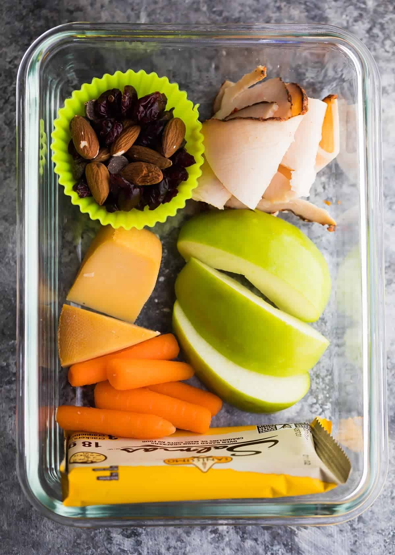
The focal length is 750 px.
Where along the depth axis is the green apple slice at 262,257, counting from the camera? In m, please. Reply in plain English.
Measured from the camera, the green apple slice at 262,257 is 0.336 m away.

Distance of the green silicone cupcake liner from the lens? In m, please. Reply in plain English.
In camera coordinates, the green silicone cupcake liner has a depth of 0.335 m.

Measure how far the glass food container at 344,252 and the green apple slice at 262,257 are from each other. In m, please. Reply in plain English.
The green apple slice at 262,257 lies at a distance from the glass food container at 344,252 of about 0.047 m.

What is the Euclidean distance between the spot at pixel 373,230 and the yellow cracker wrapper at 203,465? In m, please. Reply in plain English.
The distance from the spot at pixel 373,230 to the yellow cracker wrapper at 203,465 is 0.128 m.

